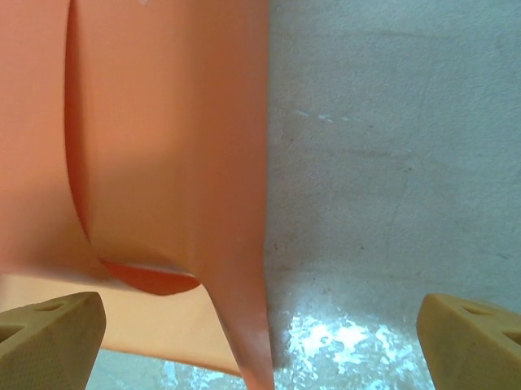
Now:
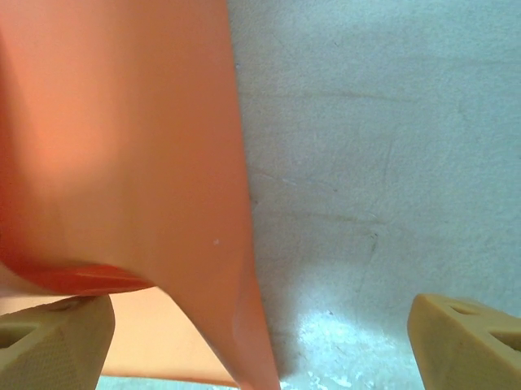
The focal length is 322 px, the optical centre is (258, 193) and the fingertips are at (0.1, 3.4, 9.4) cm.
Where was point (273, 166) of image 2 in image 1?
[310, 104]
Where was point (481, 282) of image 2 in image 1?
[512, 212]
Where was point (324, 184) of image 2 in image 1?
[360, 120]
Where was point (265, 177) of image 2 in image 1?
[302, 115]
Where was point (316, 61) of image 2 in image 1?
[356, 2]
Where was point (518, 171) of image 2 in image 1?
out of view
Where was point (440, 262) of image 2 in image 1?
[473, 194]
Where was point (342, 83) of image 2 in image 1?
[382, 22]
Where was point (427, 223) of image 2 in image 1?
[461, 156]
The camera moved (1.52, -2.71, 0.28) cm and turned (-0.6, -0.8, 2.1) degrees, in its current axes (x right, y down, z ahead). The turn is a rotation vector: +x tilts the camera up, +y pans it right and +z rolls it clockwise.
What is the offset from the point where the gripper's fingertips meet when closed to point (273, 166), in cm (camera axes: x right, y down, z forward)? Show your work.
Match in image 1: (310, 104)
Lens distortion: small
Without the rotation = (310, 104) rotated by (0.6, 0.8, -2.1) degrees = (311, 98)
Disparity in y = 98 - 166 = -68 px
Pixels from centre = 98 - 193 = -95 px
Depth = (focal length * move down - pixels from centre * move ahead) / disparity = (322 * (-2.71) - (-95) * 0.28) / (-68) = (-872.62 - (-26.6)) / (-68) = -846.02 / (-68) = 12.4 cm
Right of the camera = (x - centre x) * depth / focal length = (273 - 258) * 12.4 / 322 = 0.6 cm
Down from the camera = (y - centre y) * depth / focal length = (166 - 193) * 12.4 / 322 = -1.0 cm
From the fingertips = (right, down, depth) - fingertips = (0.6, -1.0, 12.4) - (0.1, 3.4, 9.4) = (0.5, -4.4, 3.0) cm
Between the fingers? no
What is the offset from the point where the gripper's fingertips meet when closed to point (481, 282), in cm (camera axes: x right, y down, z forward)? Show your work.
Match in image 1: (512, 212)
Lens distortion: small
Without the rotation = (512, 212) rotated by (0.6, 0.8, -2.1) degrees = (520, 199)
Disparity in y = 199 - 282 = -83 px
Pixels from centre = 199 - 193 = 6 px
Depth = (focal length * move down - pixels from centre * move ahead) / disparity = (322 * (-2.71) - 6 * 0.28) / (-83) = (-872.62 - 1.68) / (-83) = -874.3 / (-83) = 10.5 cm
Right of the camera: about 7.4 cm
Down from the camera: about 3.0 cm
From the fingertips = (right, down, depth) - fingertips = (7.4, 3.0, 10.5) - (0.1, 3.4, 9.4) = (7.3, -0.4, 1.1) cm
Between the fingers? no
